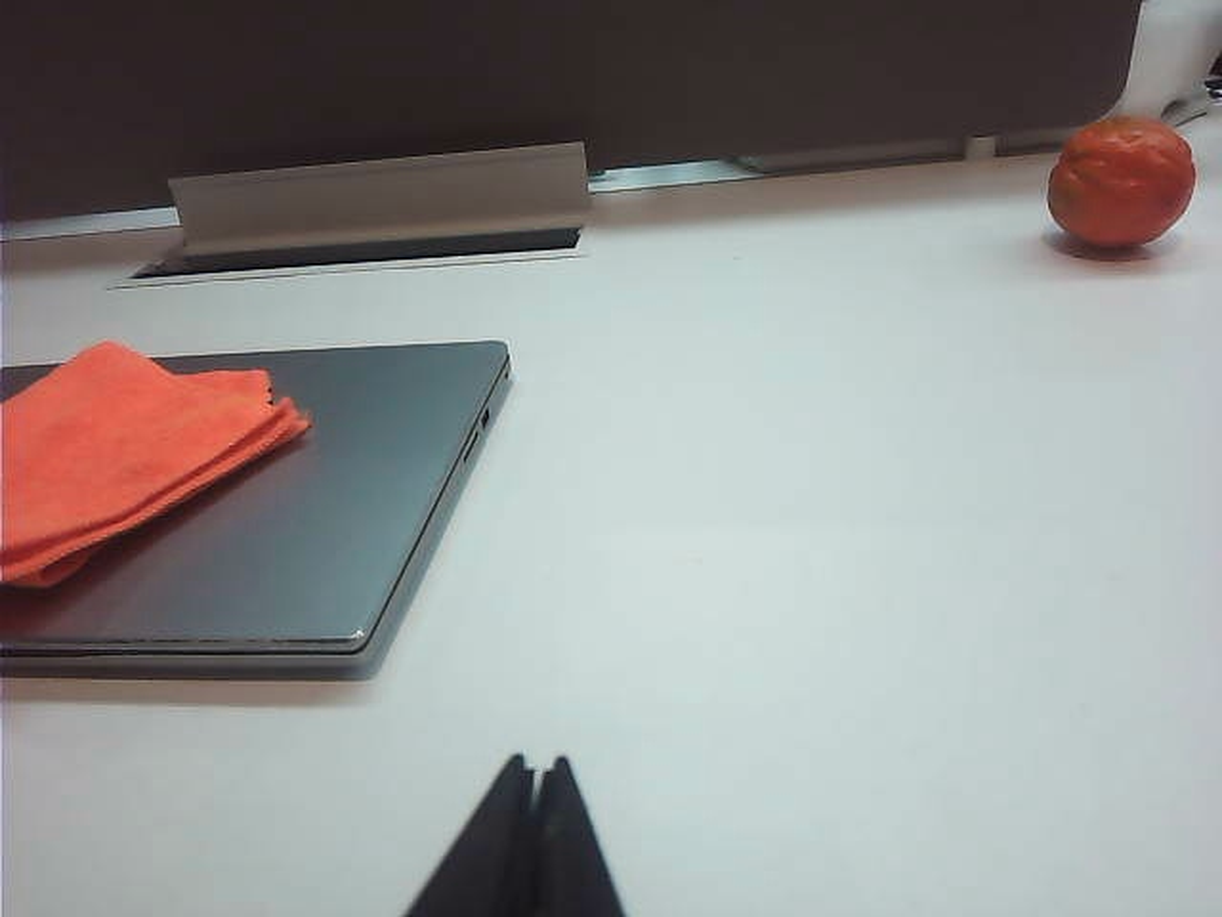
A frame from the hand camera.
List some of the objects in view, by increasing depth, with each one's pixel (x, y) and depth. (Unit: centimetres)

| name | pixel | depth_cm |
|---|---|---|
| gray laptop | [308, 560] | 33.7 |
| orange cloth | [98, 447] | 40.0 |

